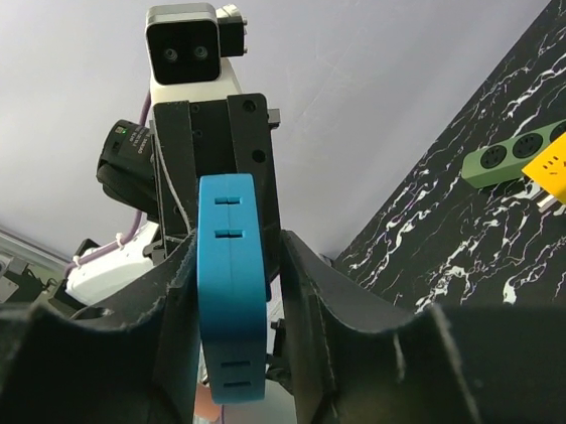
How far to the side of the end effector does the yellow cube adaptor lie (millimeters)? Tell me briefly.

Probably 320 millimeters to the right.

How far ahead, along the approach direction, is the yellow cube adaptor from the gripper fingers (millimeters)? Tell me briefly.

Around 198 millimeters to go.

